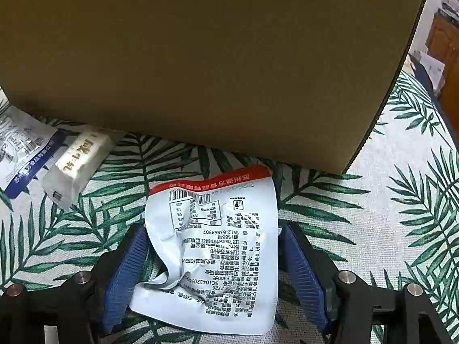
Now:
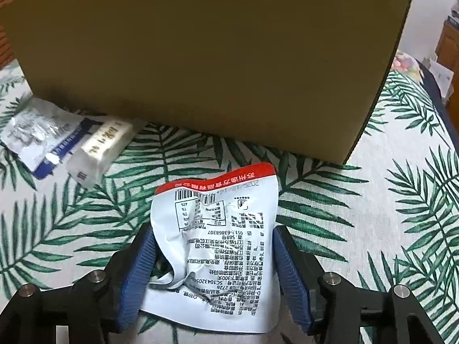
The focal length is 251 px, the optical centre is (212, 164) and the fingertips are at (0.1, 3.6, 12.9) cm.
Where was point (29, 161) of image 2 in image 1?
[0, 179]
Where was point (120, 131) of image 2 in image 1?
[95, 144]
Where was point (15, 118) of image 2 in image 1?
out of view
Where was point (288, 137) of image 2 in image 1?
[284, 145]
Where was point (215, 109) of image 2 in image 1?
[200, 117]
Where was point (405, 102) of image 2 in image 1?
[403, 99]
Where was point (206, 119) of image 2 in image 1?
[191, 128]
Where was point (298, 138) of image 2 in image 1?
[294, 146]
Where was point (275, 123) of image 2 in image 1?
[268, 131]
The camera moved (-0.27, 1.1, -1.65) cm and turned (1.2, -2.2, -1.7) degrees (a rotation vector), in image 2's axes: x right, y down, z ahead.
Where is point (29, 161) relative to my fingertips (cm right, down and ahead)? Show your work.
In image 1: (0, 179)
Lens distortion: too large to triangulate
Estimated depth ~ 15.3 cm
Right of the camera ~ -14.0 cm
Down from the camera ~ -0.3 cm
Offset = (right, down, depth) - fingertips = (-14.0, -0.3, 15.3) - (0.1, 3.6, 12.9) = (-14.1, -3.9, 2.4) cm
Between the fingers? no
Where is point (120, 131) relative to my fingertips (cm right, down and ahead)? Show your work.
In image 1: (95, 144)
Lens distortion: noticeable, but triangulation still works here
With the camera's turn undone = (95, 144) rotated by (-1.2, 2.2, 1.7) degrees = (107, 146)
Parallax in y = 146 - 131 = 15 px
Pixels from centre = 146 - 164 = -18 px
Depth = (focal length * move down - pixels from centre * move ahead) / parallax = (251 * 1.1 - (-18) * (-1.65)) / 15 = (276.1 - 29.7) / 15 = 246.4 / 15 = 16.4 cm
Right of the camera ~ -6.4 cm
Down from the camera ~ -2.3 cm
Offset = (right, down, depth) - fingertips = (-6.4, -2.3, 16.4) - (0.1, 3.6, 12.9) = (-6.5, -5.9, 3.5) cm
Between the fingers? no
